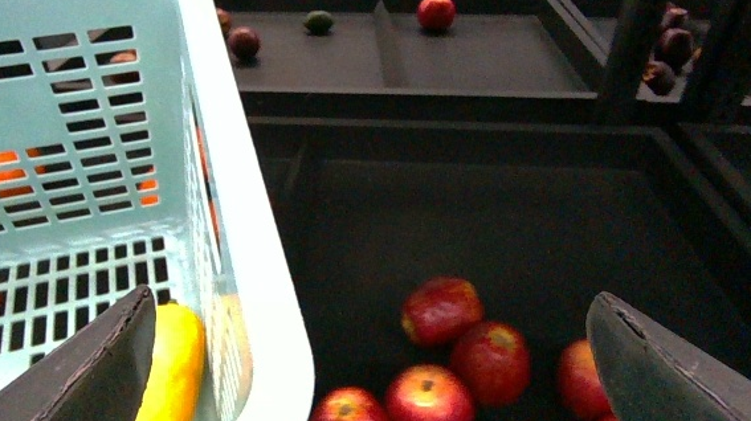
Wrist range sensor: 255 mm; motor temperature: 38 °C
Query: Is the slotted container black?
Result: No, the slotted container is pale green.
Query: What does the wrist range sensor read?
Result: 255 mm
Query: How far away along the pointing direction is the apple near (431, 407) from the gripper fingertips? In metres, please. Format: JSON
Result: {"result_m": 0.235}
Query: left or right of the jaws: the apple near (431, 407)
Format: JSON
Result: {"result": "right"}
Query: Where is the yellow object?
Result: The yellow object is in the pale green slotted container.
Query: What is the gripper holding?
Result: Nothing
